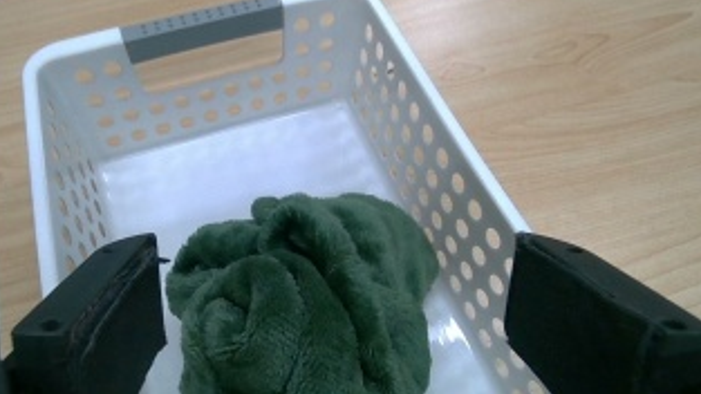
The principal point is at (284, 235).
(1) Tell me the x, y and z of the grey handle as seen from the camera, in inches, with x forward, y left, z up.
Solution: 9.3, 1.6, 4.0
